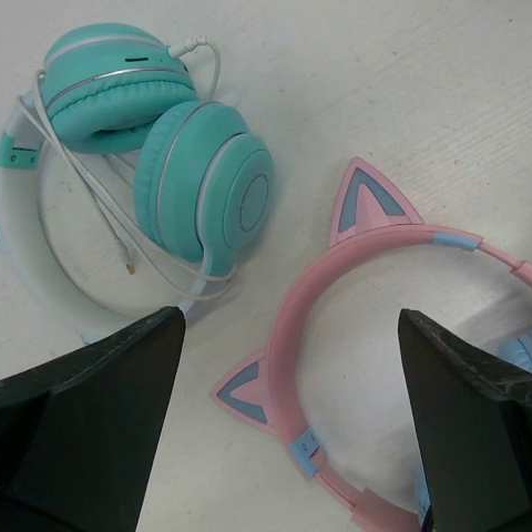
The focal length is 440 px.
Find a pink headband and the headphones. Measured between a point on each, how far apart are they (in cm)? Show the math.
Pink headband: pixel (375, 221), depth ≈ 23.8 cm
Headphones: pixel (114, 91), depth ≈ 21.5 cm
Offset in the image plane ≈ 14.7 cm
Depth offset = 23.8 - 21.5 = 2.3 cm
Distance = √(offset in the image plane² + depth offset²) = √(14.7² + 2.3²) = 14.9 cm
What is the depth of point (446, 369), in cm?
10.0
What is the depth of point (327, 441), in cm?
27.7
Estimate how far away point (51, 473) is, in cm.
7.5
